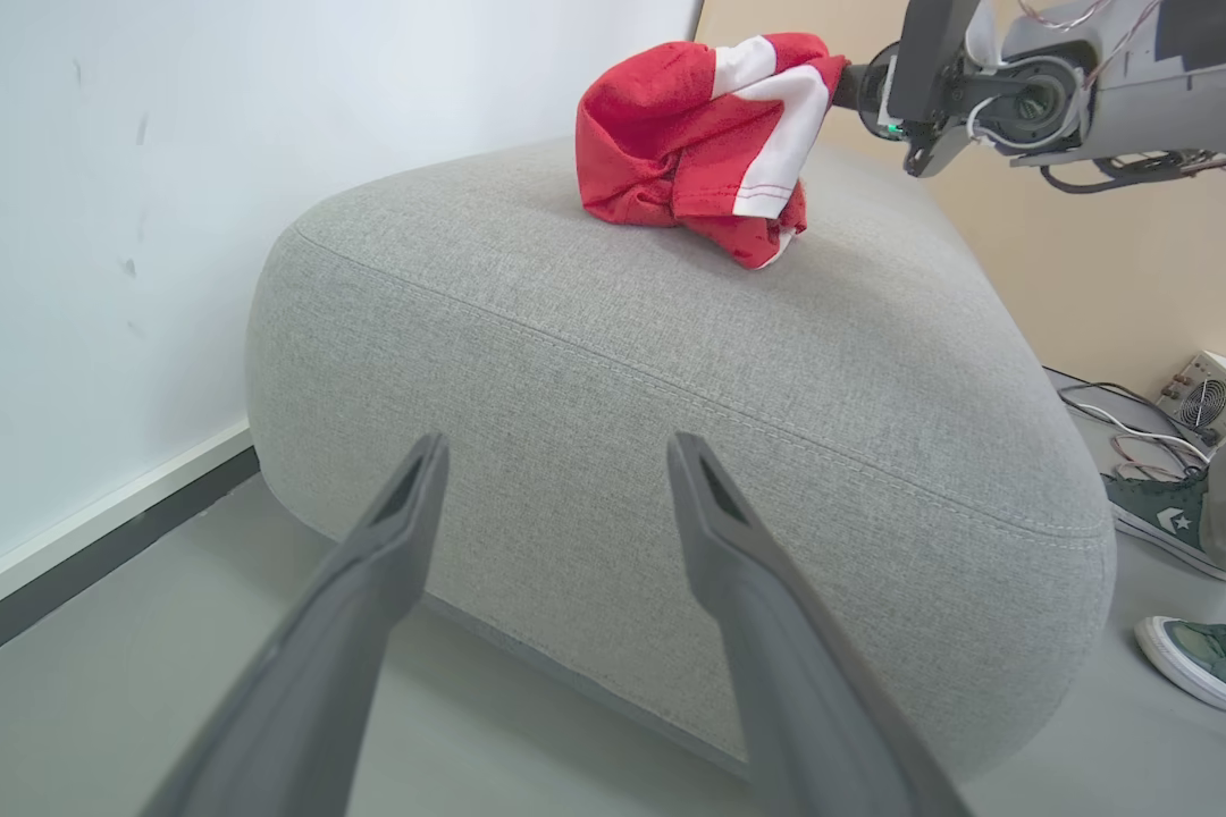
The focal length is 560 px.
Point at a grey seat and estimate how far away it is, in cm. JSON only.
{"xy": [622, 376], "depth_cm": 28.8}
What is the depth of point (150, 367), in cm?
43.5
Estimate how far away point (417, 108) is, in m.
0.60
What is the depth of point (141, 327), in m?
0.42
